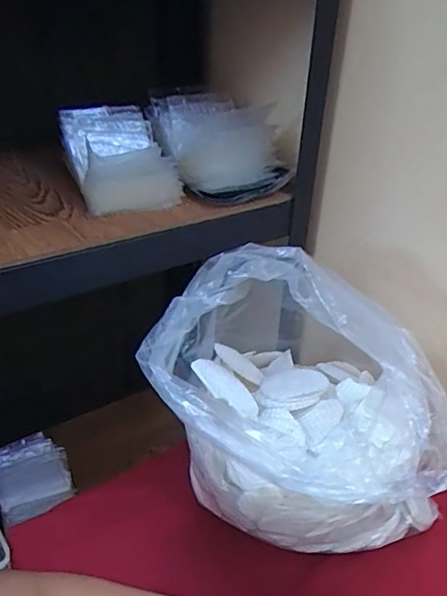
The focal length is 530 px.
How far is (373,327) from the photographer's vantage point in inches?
17.77

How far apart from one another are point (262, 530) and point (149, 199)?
0.378 metres

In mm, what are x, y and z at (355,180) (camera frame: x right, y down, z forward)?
(176, -154, 722)

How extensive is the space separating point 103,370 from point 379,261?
549 millimetres

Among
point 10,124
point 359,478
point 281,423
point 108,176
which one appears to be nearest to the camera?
point 359,478

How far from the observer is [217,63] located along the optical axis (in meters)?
0.766

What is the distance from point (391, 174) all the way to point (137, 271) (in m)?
0.347

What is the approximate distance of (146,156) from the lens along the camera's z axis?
1.978ft

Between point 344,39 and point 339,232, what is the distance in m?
0.229

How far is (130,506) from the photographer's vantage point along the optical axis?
0.627 meters

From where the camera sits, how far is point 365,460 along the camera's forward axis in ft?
1.437

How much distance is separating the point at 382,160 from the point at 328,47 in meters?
0.146

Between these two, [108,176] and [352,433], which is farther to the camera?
[108,176]

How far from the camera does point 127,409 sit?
3.282 ft

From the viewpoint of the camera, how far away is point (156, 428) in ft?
3.265

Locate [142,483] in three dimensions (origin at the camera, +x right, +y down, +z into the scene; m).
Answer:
(-0.097, 0.223, 0.630)

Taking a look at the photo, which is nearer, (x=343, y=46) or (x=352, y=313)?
(x=352, y=313)

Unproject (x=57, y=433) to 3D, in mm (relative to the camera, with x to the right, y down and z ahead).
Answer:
(-304, 251, 991)

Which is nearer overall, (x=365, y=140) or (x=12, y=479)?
(x=365, y=140)

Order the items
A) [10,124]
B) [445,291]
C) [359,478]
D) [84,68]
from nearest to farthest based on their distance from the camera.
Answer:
[359,478] → [445,291] → [84,68] → [10,124]

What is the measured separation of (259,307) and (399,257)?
0.689 feet

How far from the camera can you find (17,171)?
0.679 metres

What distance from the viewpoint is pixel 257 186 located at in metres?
0.669
